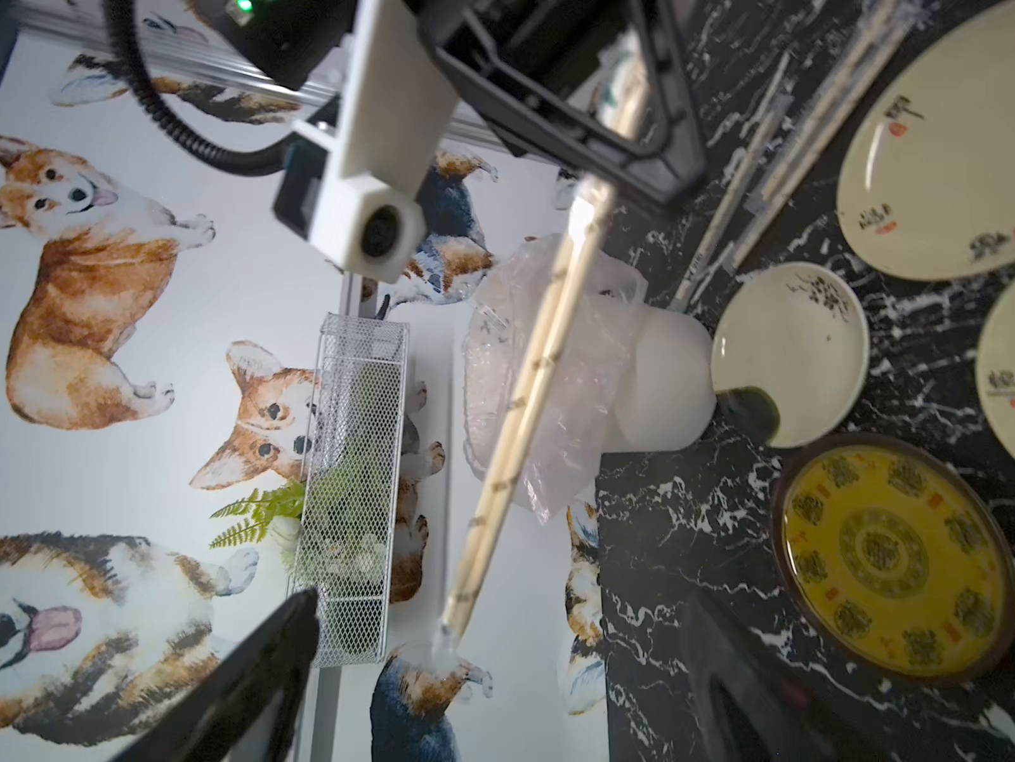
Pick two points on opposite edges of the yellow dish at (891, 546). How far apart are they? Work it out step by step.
Actual size ≈ 13.9 cm
Edges: (836, 637), (960, 479)
Size in pixels = √((960 − 836)² + (637 − 479)²) = 201 px
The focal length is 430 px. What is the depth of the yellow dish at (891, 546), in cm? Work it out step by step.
Distance = focal length × actual size / size in pixels = 430 × 13.9 / 201 = 29.7 cm
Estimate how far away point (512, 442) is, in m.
0.124
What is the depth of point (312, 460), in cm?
49.9
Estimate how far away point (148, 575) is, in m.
0.534
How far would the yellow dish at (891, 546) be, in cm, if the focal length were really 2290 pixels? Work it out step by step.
Distance = focal length × actual size / size in pixels = 2290 × 13.9 / 201 = 158.4 cm
